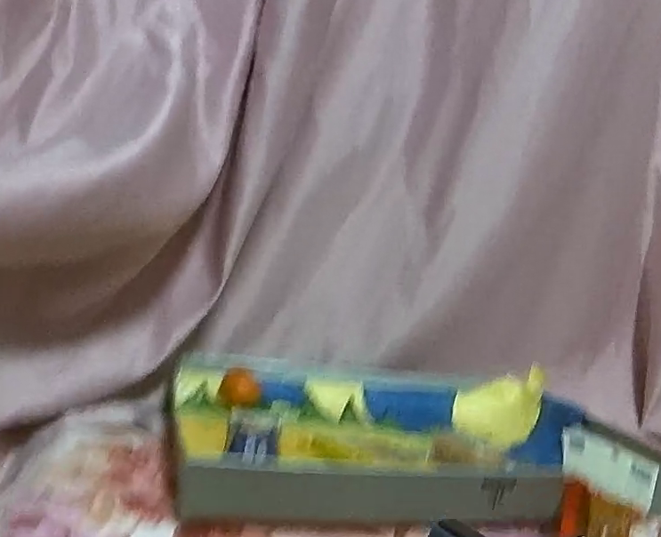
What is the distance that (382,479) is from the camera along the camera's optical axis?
35.0 cm

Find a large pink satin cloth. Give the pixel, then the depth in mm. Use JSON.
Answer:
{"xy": [293, 108], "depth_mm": 536}

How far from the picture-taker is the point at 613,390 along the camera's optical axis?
78.6 cm

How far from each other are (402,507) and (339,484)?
4.2cm

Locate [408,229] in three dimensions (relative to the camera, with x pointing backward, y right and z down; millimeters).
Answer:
(-644, 76, -38)

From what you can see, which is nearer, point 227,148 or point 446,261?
point 227,148

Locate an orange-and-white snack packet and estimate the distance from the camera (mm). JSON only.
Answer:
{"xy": [608, 532], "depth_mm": 358}

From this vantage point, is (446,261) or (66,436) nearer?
(66,436)

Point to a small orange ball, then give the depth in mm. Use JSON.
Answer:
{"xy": [242, 387], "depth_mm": 543}

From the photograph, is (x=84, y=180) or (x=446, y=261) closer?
(x=84, y=180)

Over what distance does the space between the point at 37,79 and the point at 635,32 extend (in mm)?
606

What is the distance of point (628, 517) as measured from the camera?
0.366 meters

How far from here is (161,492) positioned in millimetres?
364

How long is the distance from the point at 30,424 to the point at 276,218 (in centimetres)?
30.0

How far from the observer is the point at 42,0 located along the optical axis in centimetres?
47.1

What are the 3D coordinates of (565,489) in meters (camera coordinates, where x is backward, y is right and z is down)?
(-0.377, 0.149, 0.129)

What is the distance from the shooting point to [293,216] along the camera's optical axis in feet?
2.052

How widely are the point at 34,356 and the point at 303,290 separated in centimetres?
27.1

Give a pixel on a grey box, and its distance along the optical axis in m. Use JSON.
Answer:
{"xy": [369, 495], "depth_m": 0.351}

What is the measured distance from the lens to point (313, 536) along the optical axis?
0.354 meters

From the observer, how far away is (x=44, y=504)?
0.331 m
